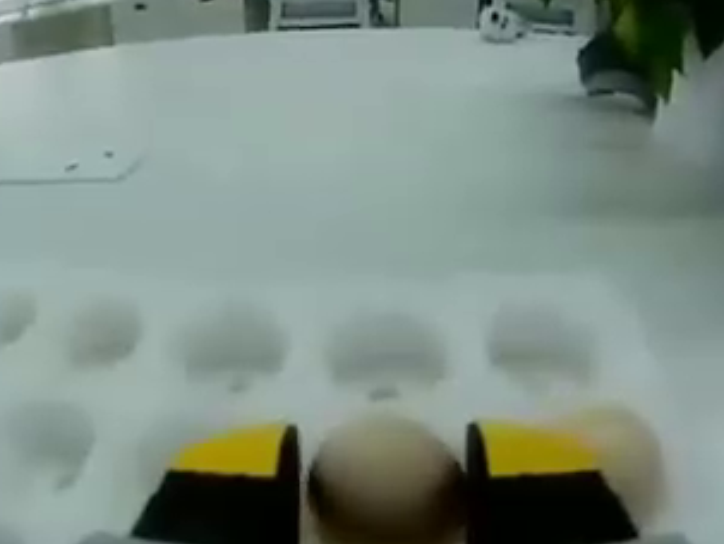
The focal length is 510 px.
What's the distance to pixel (192,219) from the camera position? Report lengths in cm. Leave out the unit.
29.2
Pixel (166,113): more than 80 centimetres from the lens or not?
no
Which has the larger depth value, pixel (348,63) or pixel (578,144)?
pixel (348,63)
Say which is more distant from the camera: pixel (475,10) or pixel (442,147).
pixel (475,10)
Pixel (320,125) is how far from the camera? Report lengths in cm. Leave out the unit.
41.4
Length of the straight line joining pixel (192,219) and pixel (442,147)? Report lengths in cm. Leave out the unit.
19.3
Checking: how far is pixel (348,63) from pixel (578,144)? Report lengths in cm. Leave out the unit.
33.7
